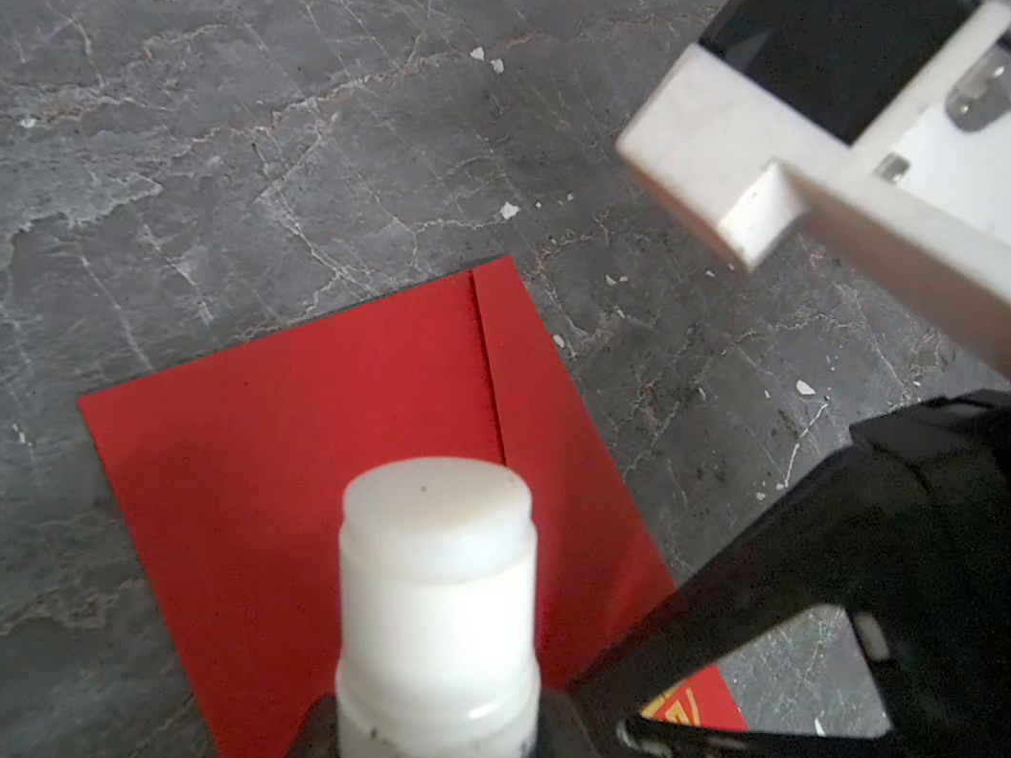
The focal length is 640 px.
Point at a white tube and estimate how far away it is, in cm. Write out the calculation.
Position in the image: (439, 540)
Opposite edges: (339, 718), (536, 718)
Size in the image = 536 - 339 = 197 px
Actual size ≈ 2.2 cm
Depth = focal length × actual size / size in the image = 640 × 2.2 / 197 = 7.1 cm
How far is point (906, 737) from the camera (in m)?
0.10
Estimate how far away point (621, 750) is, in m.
0.12
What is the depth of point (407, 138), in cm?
17.7
